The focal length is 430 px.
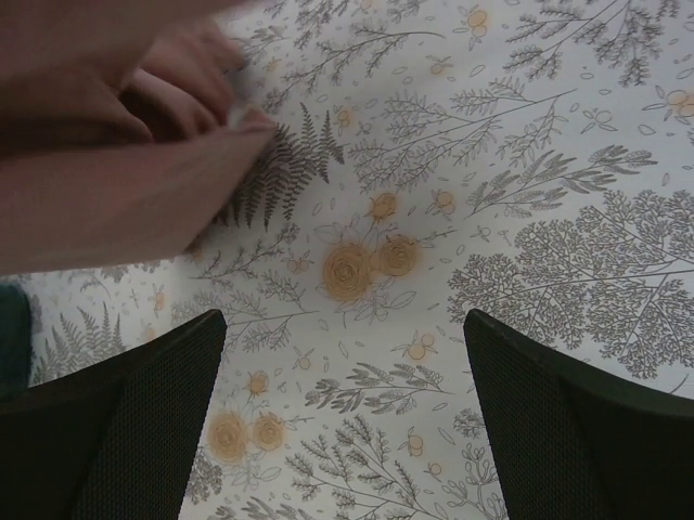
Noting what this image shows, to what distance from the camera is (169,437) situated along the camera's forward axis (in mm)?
104

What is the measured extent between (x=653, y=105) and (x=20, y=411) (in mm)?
314

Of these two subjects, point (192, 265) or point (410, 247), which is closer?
point (410, 247)

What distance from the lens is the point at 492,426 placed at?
0.398 feet

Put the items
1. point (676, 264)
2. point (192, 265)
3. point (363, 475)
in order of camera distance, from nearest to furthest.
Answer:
1. point (676, 264)
2. point (363, 475)
3. point (192, 265)

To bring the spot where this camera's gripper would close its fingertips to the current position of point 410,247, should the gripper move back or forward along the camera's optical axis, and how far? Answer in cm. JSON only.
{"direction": "forward", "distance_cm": 15.1}

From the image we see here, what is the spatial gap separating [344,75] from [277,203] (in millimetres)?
116

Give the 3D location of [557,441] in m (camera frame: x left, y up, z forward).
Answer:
(-0.041, -0.035, 0.083)

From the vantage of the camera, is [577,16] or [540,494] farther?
[577,16]

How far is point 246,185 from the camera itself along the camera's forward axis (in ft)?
1.22

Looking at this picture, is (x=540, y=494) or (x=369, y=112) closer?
(x=540, y=494)

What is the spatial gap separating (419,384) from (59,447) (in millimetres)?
247

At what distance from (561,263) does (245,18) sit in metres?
0.35

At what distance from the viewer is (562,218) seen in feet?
0.85

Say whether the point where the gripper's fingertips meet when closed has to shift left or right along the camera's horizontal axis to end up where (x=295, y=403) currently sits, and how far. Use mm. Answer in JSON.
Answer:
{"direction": "left", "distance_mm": 38}

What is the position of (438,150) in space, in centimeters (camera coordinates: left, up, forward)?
(-6.4, 8.1, 30.0)

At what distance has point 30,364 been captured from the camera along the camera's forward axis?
0.48m

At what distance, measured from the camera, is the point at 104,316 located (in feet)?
1.42

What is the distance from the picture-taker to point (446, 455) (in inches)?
10.81

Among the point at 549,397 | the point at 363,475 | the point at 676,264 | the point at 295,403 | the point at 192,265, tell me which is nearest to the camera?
the point at 549,397

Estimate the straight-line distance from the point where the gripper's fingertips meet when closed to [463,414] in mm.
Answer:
164

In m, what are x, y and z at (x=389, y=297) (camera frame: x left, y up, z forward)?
(-0.030, -0.023, 0.304)

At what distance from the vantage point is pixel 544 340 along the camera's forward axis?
0.26 metres

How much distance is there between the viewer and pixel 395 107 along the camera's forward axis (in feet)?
1.04

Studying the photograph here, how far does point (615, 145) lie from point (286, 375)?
273mm

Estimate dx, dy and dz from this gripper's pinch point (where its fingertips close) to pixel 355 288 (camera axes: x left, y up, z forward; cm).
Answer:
(-0.7, 0.1, 16.6)

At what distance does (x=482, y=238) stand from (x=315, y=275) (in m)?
0.13
